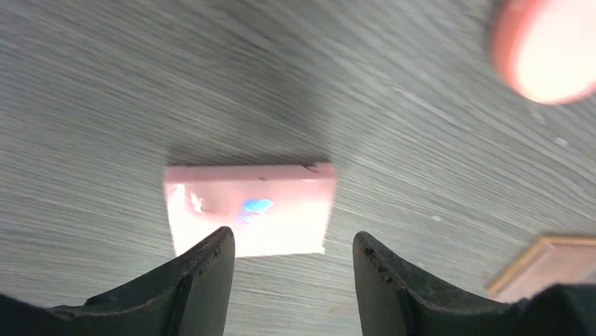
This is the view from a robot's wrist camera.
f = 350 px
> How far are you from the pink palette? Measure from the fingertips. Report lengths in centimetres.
approx. 2.0 centimeters
